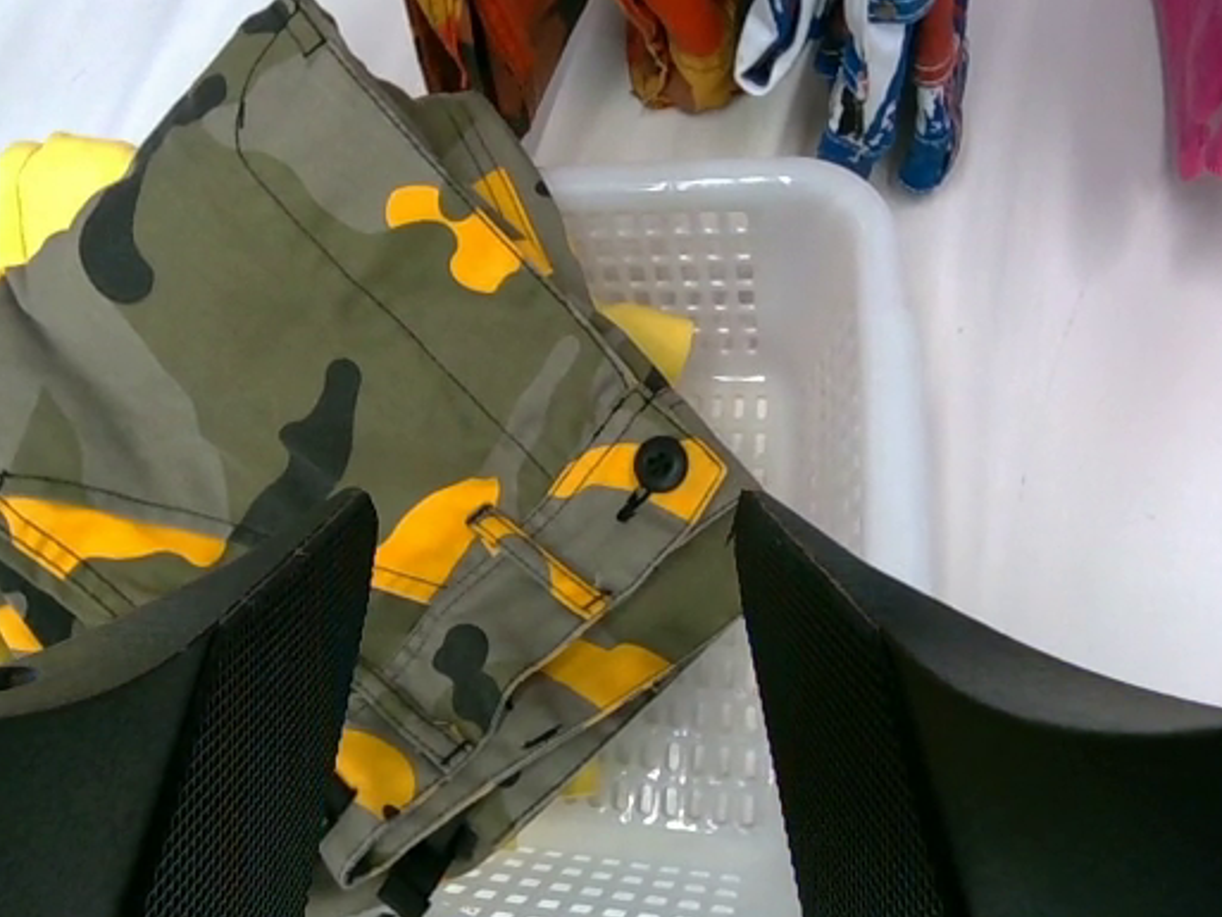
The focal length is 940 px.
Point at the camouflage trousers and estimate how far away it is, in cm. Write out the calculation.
Position in the image: (322, 294)
Edges: (96, 198), (584, 758)
Size in the image = √((584 − 96)² + (758 − 198)²) = 743 px
True size ≈ 24.4 cm
Depth = focal length × true size / size in the image = 940 × 24.4 / 743 = 30.9 cm
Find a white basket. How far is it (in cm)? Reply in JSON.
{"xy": [772, 251], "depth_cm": 34.0}
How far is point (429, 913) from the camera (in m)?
0.279
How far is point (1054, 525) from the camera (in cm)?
35.3
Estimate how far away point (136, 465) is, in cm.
33.0
